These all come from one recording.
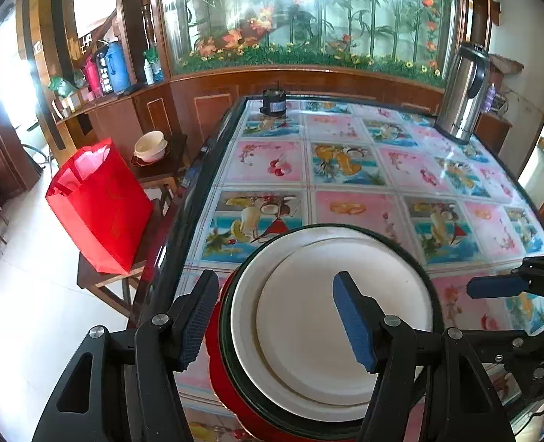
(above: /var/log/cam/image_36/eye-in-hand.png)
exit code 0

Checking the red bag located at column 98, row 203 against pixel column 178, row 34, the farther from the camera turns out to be pixel column 178, row 34.
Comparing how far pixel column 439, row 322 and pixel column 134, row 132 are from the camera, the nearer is pixel column 439, row 322.
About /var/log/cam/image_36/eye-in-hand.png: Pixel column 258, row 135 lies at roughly 456 mm from the camera.
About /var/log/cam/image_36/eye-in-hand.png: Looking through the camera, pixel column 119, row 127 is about 1110 mm away.
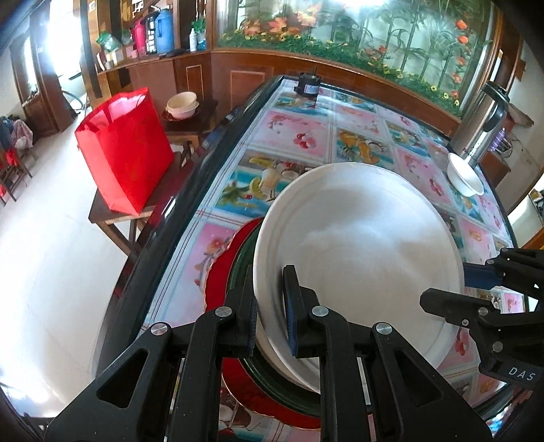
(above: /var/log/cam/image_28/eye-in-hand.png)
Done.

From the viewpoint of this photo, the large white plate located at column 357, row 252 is 151 mm away.
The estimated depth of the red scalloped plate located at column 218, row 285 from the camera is 146 mm.
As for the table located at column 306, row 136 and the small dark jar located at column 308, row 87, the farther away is the small dark jar.
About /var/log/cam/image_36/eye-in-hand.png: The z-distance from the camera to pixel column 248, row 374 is 111 mm.
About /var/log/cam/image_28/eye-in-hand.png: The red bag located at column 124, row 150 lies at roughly 383 mm from the camera.
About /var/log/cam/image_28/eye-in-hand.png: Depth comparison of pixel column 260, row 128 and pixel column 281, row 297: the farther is pixel column 260, row 128.
